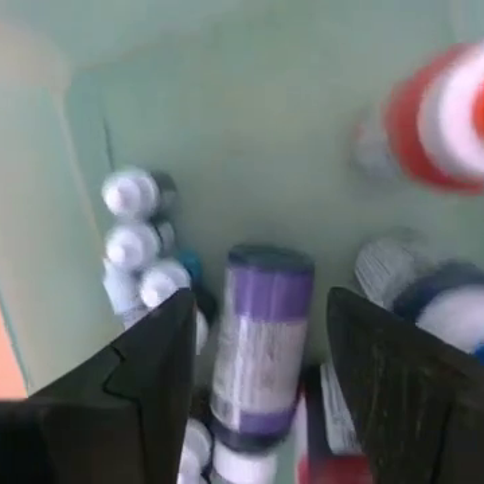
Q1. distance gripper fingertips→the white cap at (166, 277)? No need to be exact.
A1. approx. 58 millimeters

